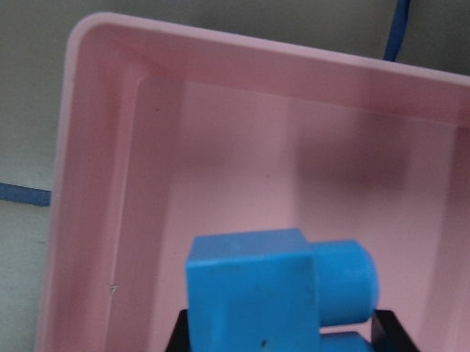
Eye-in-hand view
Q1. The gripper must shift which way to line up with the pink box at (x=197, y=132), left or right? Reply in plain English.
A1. Left, that's it.

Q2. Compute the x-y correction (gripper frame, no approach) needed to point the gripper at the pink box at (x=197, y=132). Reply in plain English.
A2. Go 2 in left and 3 in up.

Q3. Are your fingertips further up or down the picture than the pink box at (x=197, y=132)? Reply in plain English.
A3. The fingertips are further down in the picture.

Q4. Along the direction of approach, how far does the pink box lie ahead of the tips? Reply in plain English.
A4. Roughly 5 in.

